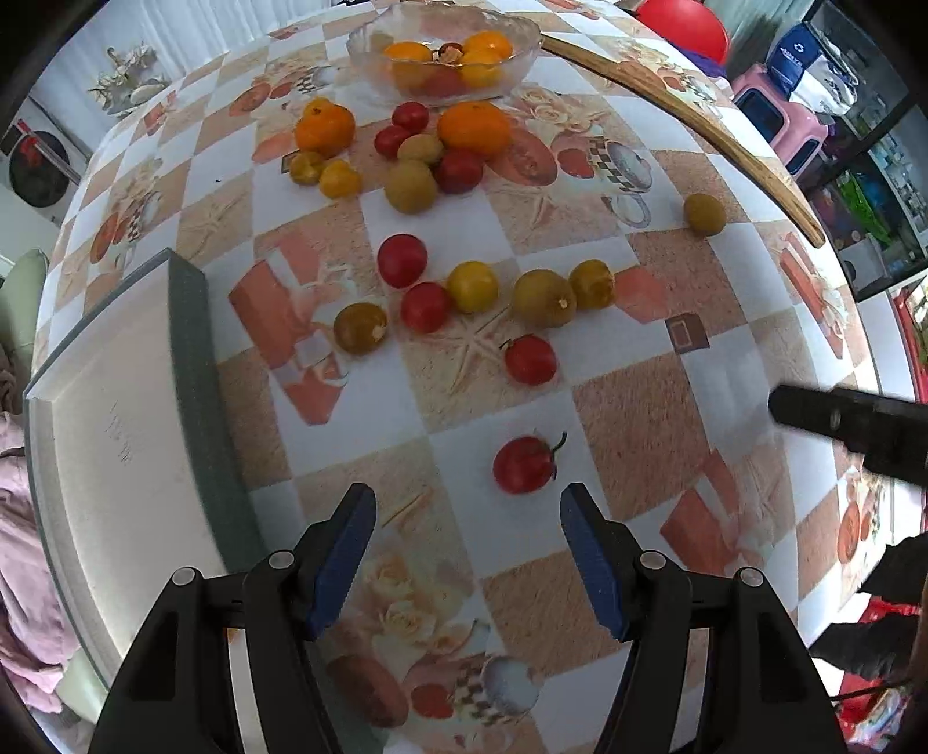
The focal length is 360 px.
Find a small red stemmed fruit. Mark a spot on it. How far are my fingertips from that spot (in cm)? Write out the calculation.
Where the fingertips would meet: at (466, 489), depth ≈ 13.1 cm
Small red stemmed fruit: at (525, 464), depth ≈ 13.0 cm
Ahead = object depth − fingertip depth = 13.0 − 13.1 = -0.1 cm
Right of the fingertips ≈ 2.2 cm
Down from the fingertips ≈ -1.0 cm
Total distance = √(ahead² + right² + down²) = √((-0.1)² + 2.2² + (-1.0)²) = 2.4 cm
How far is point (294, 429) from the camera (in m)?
0.147
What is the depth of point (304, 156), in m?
0.150
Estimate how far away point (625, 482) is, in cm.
14.7
